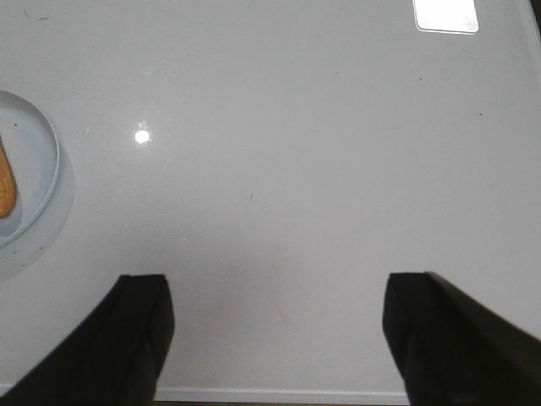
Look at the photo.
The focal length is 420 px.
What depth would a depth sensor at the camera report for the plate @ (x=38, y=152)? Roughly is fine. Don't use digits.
Forty-two centimetres
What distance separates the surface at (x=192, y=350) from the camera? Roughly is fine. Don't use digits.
Thirty-six centimetres
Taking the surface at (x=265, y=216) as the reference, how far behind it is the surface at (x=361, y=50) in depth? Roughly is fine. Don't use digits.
Nine centimetres
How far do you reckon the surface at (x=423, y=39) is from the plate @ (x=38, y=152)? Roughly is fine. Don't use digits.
Forty-six centimetres
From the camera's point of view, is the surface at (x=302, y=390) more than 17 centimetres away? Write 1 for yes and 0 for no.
1
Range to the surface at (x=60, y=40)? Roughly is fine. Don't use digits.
Forty-eight centimetres
